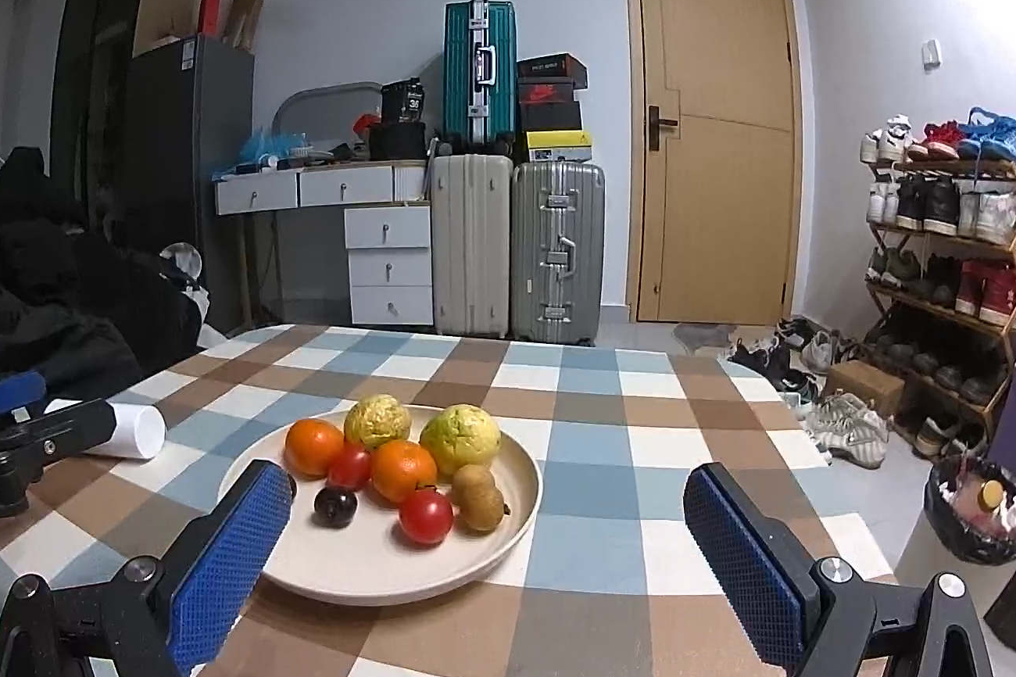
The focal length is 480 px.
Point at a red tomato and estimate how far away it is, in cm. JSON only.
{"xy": [427, 512], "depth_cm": 24.5}
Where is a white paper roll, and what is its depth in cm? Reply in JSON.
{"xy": [141, 428], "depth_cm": 30.2}
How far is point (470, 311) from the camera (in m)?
1.861
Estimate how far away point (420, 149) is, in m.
1.794
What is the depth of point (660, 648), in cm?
17.8
